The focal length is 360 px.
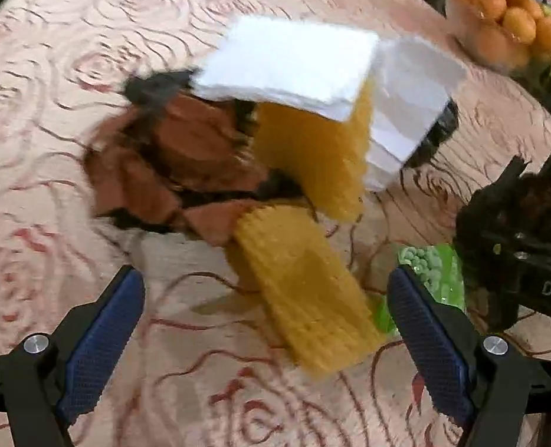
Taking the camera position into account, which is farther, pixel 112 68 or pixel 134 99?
pixel 112 68

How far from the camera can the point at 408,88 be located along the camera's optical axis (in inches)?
5.38

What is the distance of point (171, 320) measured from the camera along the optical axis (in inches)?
5.84

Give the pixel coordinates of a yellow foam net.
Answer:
(299, 287)

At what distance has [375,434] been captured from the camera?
13.5 centimetres

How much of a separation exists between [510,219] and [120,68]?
277 mm

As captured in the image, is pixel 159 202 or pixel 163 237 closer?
pixel 159 202

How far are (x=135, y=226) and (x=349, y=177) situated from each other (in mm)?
103

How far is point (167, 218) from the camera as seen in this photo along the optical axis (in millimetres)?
142

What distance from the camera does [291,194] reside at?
0.579 ft

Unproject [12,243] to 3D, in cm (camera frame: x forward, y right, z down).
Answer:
(14.6, -12.9, 1.4)

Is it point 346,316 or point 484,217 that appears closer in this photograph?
point 346,316

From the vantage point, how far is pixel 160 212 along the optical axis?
0.14 metres

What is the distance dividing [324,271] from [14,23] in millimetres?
372

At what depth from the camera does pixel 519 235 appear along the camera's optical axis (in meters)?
0.15

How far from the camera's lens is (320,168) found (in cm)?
15.7

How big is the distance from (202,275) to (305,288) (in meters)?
0.05

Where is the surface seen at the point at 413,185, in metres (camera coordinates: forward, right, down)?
(0.228, 0.091, -0.023)

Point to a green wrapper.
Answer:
[429, 275]
